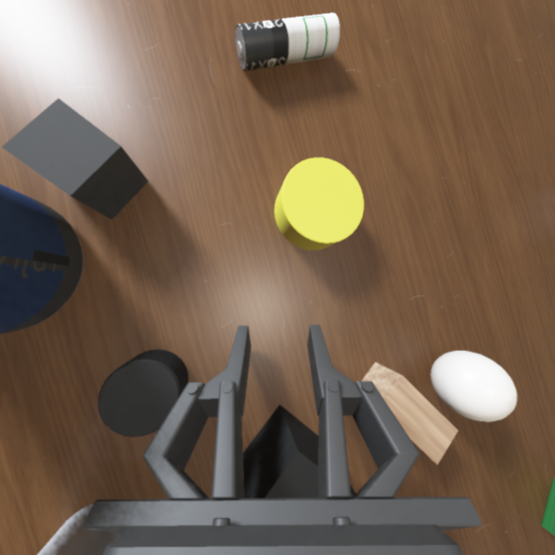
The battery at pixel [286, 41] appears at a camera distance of 137 mm.
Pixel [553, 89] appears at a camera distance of 213 mm.
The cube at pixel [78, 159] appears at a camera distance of 96 mm.
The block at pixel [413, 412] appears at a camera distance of 129 mm.
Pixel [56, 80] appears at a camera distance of 125 mm.
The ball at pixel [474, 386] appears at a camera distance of 127 mm.
